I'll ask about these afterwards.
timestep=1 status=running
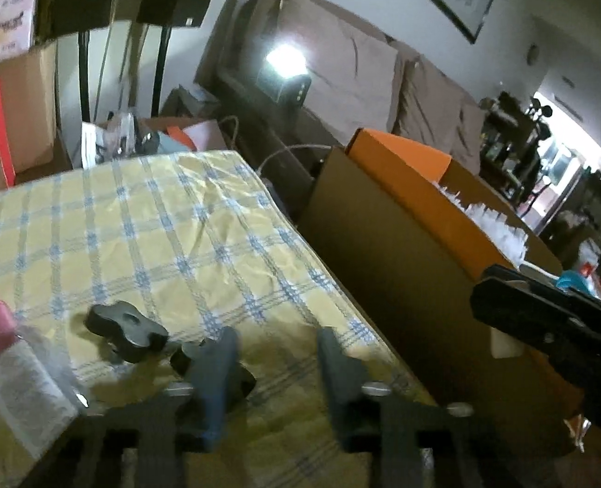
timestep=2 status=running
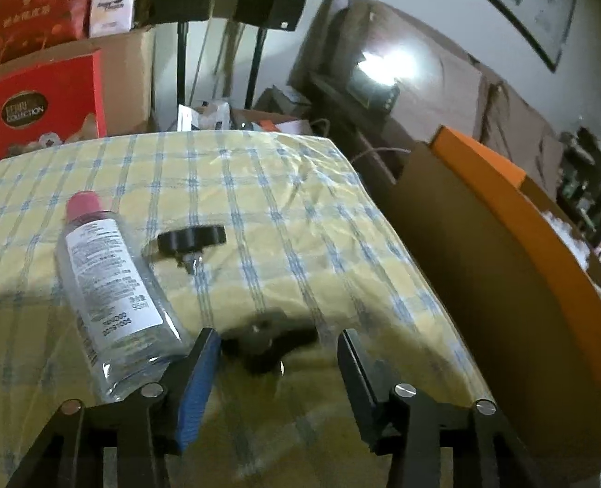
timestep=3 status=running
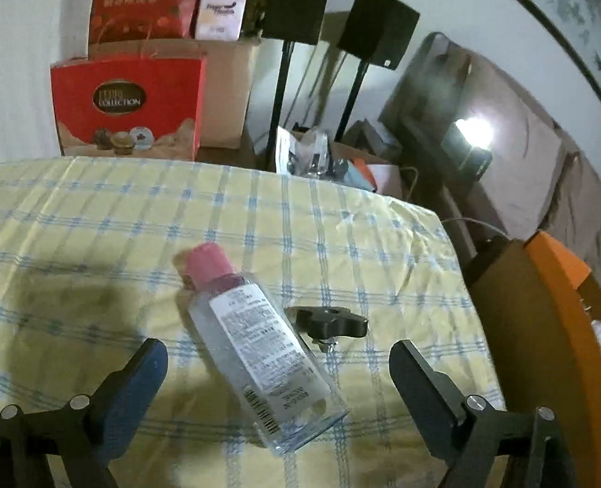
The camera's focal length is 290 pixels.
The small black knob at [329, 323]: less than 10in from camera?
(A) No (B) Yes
(B) Yes
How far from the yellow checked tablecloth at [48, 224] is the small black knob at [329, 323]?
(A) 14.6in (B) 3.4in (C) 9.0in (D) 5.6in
(C) 9.0in
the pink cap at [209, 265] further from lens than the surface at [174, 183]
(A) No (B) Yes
(A) No
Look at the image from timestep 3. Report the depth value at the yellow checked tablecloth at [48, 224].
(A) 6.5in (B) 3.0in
(A) 6.5in
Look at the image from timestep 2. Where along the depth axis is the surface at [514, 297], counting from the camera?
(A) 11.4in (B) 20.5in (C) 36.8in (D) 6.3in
(D) 6.3in
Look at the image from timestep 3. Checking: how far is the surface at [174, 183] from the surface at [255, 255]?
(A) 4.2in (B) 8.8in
(A) 4.2in
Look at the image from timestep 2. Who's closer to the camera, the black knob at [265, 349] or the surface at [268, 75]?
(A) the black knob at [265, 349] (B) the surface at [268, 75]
(A) the black knob at [265, 349]
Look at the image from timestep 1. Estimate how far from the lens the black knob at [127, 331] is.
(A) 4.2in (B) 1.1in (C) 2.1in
(A) 4.2in
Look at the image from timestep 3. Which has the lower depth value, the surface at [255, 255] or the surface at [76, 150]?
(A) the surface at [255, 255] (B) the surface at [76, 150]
(A) the surface at [255, 255]
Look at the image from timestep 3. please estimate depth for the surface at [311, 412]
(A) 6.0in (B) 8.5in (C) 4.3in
(C) 4.3in
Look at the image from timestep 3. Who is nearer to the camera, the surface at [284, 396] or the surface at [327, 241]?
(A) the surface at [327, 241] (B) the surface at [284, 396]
(B) the surface at [284, 396]
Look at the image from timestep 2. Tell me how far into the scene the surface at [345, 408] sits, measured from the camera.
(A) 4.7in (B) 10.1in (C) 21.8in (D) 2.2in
(A) 4.7in
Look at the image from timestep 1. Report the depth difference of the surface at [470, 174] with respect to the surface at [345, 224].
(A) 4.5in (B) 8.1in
(A) 4.5in
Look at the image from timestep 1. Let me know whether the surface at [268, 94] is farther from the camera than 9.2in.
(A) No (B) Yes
(B) Yes
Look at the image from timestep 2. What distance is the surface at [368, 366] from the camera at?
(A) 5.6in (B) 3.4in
(B) 3.4in
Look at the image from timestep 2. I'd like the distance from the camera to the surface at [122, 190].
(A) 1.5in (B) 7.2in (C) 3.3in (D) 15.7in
(B) 7.2in
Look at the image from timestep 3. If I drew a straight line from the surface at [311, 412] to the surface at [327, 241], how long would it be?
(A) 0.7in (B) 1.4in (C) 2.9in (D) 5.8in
(D) 5.8in
